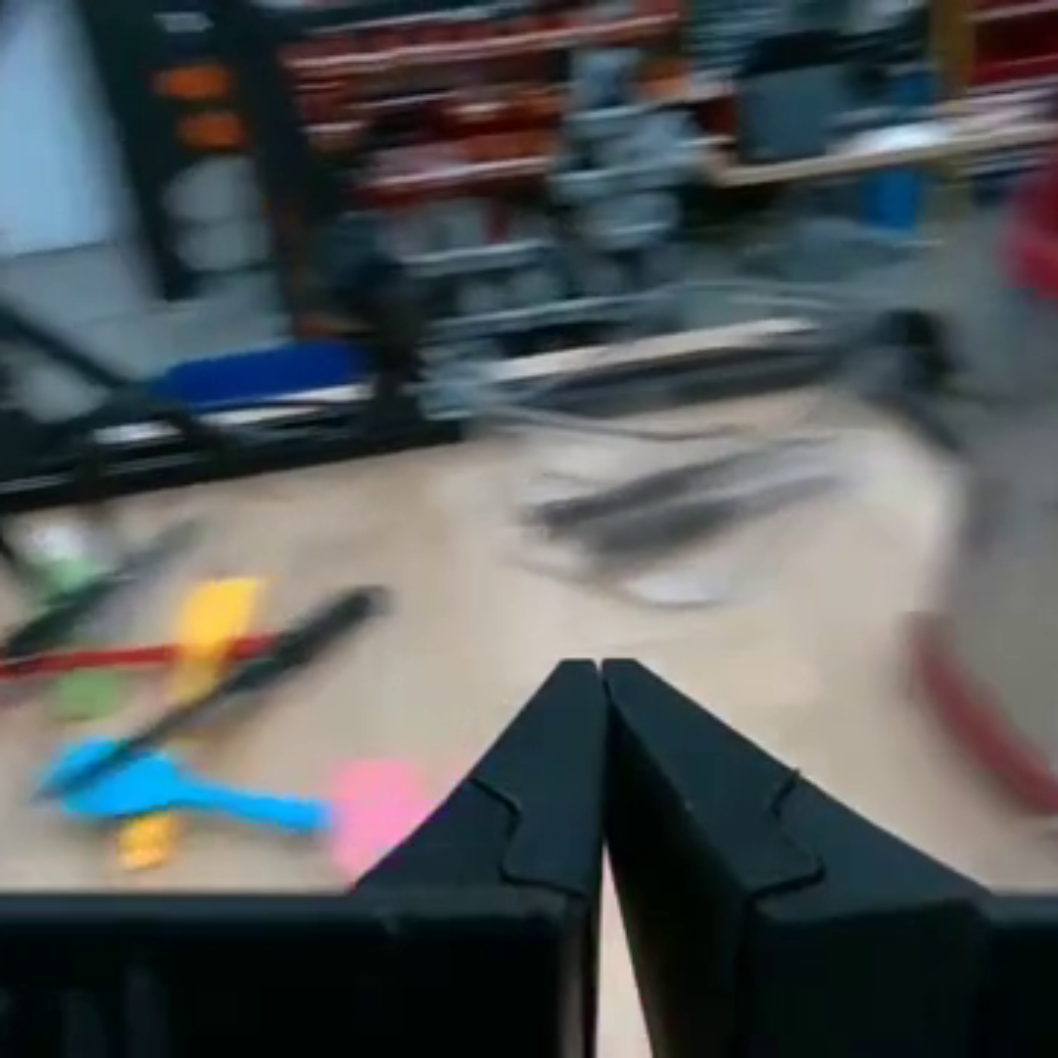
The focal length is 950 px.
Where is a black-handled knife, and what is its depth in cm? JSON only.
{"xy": [315, 633], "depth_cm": 51.5}
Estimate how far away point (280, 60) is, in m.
0.640
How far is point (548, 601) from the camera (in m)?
0.538
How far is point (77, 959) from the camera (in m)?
0.035
